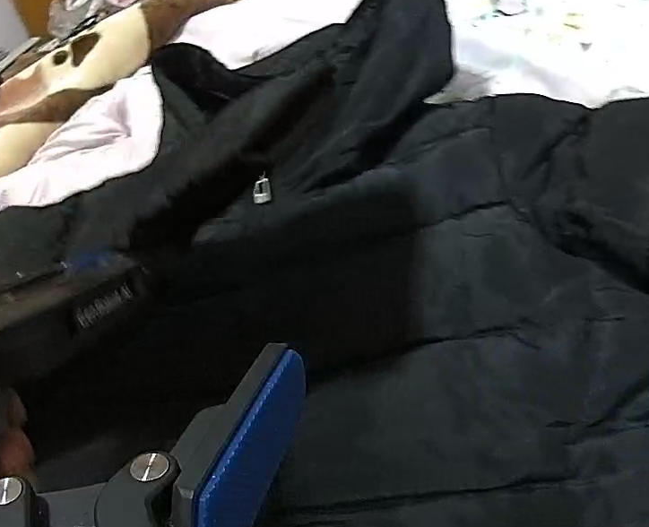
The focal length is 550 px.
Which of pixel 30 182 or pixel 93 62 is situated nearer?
pixel 30 182

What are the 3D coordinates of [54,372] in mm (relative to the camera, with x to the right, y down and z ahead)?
(-87, 35, 158)

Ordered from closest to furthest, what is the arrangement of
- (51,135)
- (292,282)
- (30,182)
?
(292,282)
(30,182)
(51,135)

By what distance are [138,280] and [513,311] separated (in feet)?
0.55

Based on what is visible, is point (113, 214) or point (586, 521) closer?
point (586, 521)

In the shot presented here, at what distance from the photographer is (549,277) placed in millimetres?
252

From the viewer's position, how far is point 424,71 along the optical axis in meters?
0.38

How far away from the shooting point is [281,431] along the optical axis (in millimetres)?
111

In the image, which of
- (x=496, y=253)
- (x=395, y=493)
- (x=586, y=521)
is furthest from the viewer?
(x=496, y=253)

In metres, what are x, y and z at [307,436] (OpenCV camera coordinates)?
(-0.011, 0.081, 0.256)

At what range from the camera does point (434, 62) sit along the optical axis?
0.38 meters

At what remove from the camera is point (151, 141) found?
625mm

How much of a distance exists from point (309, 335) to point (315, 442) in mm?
66

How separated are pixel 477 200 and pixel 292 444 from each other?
168 millimetres

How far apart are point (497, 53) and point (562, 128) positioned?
0.18 metres

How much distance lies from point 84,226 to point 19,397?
17.9cm

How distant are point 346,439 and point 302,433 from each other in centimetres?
2.6

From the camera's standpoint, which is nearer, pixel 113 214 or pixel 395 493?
pixel 395 493

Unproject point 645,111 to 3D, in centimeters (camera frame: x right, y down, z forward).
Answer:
(18.5, -8.9, 27.4)

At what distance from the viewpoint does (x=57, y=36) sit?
182.5cm

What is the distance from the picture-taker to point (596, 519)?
16.3cm

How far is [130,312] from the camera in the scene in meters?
0.18

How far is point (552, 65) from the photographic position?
1.321ft
